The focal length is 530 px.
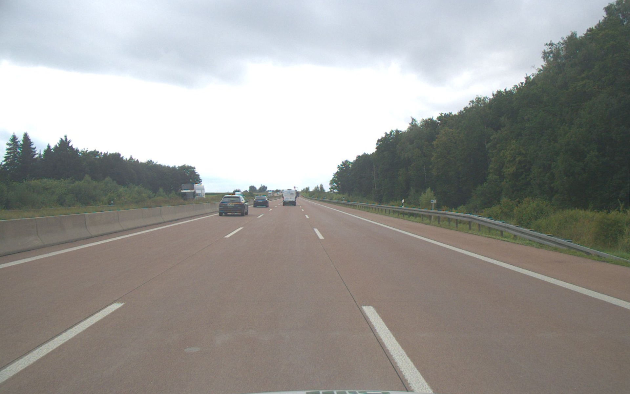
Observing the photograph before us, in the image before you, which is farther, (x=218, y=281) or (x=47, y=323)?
(x=218, y=281)

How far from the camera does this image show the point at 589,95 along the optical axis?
6154 centimetres

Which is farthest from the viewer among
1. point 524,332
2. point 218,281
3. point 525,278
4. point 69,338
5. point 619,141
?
point 619,141

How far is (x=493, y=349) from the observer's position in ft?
17.8

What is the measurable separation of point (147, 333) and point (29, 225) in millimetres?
10491

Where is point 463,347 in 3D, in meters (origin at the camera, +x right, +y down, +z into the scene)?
(1.49, 1.52, 5.51)

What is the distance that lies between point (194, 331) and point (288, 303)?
1.91m

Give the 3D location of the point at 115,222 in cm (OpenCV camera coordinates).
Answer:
(-826, 109, 2132)

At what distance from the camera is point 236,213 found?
3694cm

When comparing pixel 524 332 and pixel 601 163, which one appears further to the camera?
pixel 601 163

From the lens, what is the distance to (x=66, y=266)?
1116 centimetres

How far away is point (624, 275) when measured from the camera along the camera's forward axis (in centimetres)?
1072

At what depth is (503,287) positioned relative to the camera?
9.08 m

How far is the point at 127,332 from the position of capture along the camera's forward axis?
5909 millimetres

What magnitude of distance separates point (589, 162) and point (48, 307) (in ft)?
172

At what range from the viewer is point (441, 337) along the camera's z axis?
19.2ft

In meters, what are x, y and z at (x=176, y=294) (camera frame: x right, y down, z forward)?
(-2.25, 1.49, 8.31)

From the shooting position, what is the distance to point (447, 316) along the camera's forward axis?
6923 mm

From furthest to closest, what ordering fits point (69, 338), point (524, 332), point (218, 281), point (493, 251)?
1. point (493, 251)
2. point (218, 281)
3. point (524, 332)
4. point (69, 338)

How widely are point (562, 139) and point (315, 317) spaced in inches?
2236

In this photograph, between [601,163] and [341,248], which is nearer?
[341,248]

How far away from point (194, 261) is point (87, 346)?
6.94 metres

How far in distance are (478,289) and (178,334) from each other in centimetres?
521
